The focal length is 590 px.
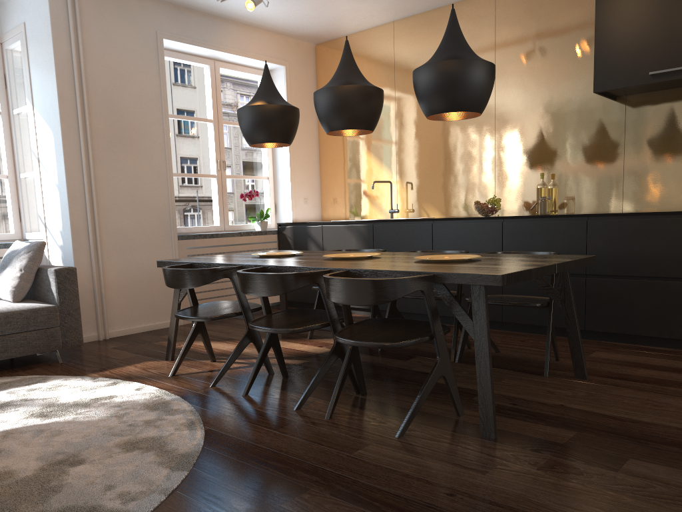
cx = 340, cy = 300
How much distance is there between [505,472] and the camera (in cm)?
211

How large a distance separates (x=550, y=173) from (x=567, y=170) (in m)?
0.14

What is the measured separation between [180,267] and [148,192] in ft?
5.71

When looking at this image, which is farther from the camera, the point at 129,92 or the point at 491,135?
the point at 491,135

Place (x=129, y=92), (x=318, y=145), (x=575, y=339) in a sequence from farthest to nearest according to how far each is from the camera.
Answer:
(x=318, y=145)
(x=129, y=92)
(x=575, y=339)

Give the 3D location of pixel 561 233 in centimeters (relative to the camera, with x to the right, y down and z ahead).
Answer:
(157, -48, 420)

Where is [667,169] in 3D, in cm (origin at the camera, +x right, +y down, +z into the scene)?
(240, -96, 433)

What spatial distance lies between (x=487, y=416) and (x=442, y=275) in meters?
0.61

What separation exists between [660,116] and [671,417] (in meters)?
2.68

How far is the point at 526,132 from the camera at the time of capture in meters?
4.99

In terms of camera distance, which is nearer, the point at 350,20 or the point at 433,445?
the point at 433,445

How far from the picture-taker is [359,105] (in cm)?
326

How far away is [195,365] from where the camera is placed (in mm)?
3837

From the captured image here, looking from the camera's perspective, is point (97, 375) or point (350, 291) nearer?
point (350, 291)

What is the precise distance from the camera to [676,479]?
201cm

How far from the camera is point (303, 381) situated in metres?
3.39

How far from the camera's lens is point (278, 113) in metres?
3.71

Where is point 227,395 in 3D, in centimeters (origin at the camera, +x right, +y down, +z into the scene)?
(-61, 51, 315)

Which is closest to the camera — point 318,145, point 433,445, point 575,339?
point 433,445

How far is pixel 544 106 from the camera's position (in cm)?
486

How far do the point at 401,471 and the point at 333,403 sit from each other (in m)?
0.68

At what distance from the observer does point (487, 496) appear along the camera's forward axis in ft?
6.36

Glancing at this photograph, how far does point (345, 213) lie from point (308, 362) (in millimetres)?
2955
